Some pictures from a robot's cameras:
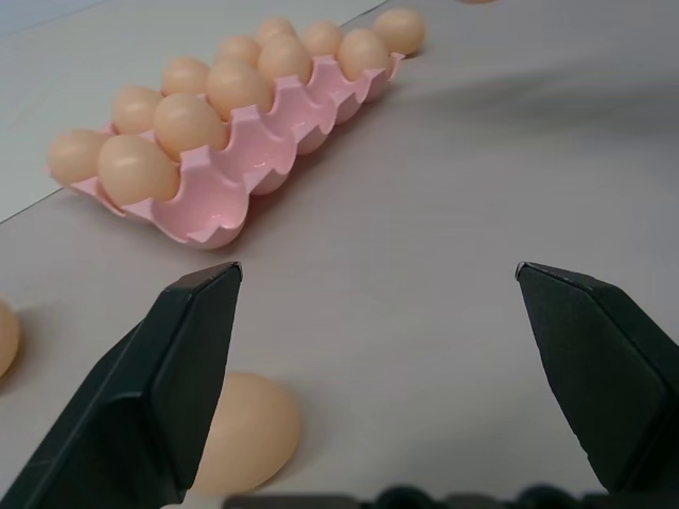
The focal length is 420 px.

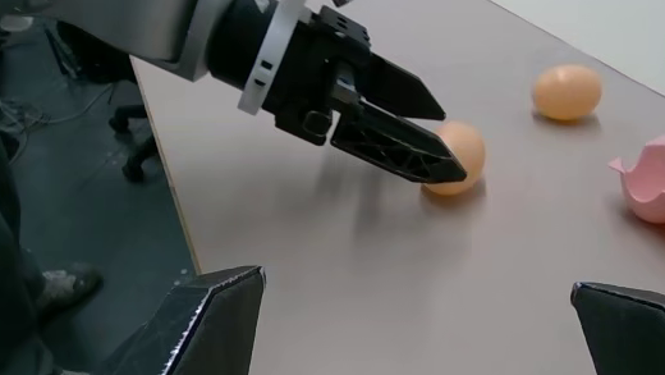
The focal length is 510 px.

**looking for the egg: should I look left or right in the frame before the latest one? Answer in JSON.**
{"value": "left"}

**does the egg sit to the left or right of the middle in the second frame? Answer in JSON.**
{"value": "right"}

